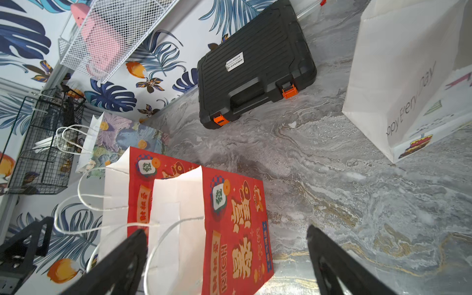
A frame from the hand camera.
Aligning with the bag located at (412, 60). Lateral correction? Vertical correction? (in millimetres) No need to be exact. Just the number. Positive means left and down.
[-218, -83]
Estimate depth: the bag located at (412, 60). (in millimetres) No need to be exact. Just the number.
198
